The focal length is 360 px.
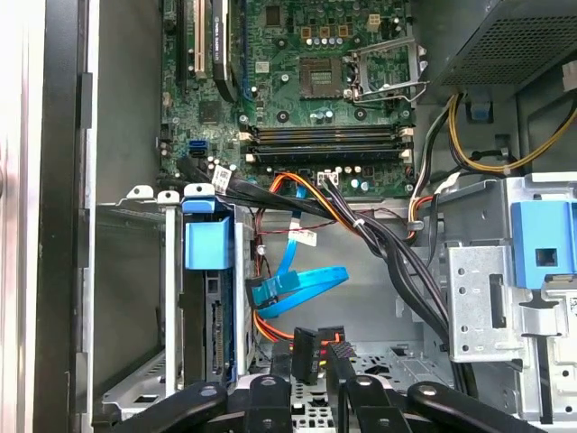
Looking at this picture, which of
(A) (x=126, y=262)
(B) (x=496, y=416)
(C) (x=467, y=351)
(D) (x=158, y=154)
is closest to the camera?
(B) (x=496, y=416)

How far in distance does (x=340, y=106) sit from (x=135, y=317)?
0.864 feet

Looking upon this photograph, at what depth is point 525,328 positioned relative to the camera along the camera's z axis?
0.614ft

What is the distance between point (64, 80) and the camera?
7.53 inches

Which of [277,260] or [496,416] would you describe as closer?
[496,416]

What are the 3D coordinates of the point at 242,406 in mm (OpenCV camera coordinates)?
(-12, 52, 99)

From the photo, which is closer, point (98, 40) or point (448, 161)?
point (98, 40)

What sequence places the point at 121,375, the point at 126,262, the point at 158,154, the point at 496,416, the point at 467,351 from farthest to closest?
the point at 158,154 > the point at 126,262 > the point at 121,375 > the point at 467,351 > the point at 496,416

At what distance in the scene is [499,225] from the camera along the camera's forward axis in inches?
7.92

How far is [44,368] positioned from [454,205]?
270 millimetres

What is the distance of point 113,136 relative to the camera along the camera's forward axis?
0.249 meters

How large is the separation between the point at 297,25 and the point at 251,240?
231 mm

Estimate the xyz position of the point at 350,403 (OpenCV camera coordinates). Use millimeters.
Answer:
(18, 53, 103)

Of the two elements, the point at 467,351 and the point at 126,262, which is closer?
the point at 467,351

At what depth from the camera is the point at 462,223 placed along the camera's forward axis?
24.6 cm

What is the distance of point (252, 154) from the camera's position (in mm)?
317

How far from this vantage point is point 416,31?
13.51 inches

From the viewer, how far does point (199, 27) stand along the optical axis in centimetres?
34.4

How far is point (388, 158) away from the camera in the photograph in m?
0.332

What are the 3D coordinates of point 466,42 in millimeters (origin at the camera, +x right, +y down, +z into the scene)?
(127, -125, 250)

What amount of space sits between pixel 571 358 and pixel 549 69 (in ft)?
0.760

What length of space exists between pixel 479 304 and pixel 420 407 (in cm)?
10.7

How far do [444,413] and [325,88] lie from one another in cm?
30.8
